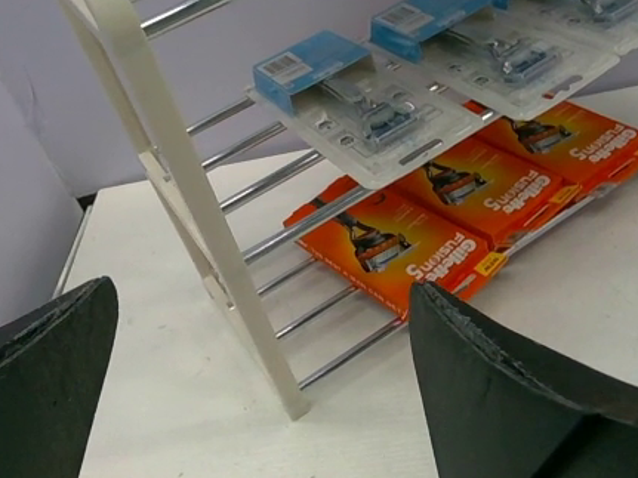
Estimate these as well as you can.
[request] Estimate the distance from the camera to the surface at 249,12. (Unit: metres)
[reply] Approx. 0.639 m
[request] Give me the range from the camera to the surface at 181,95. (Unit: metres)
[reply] Approx. 0.706 m
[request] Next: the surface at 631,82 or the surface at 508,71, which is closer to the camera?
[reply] The surface at 508,71
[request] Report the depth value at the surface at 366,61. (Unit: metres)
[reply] Approx. 0.480 m
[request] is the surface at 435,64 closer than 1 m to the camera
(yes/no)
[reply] Yes
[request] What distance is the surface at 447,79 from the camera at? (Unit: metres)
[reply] Approx. 0.456 m
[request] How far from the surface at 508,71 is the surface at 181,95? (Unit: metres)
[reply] Approx. 0.417 m
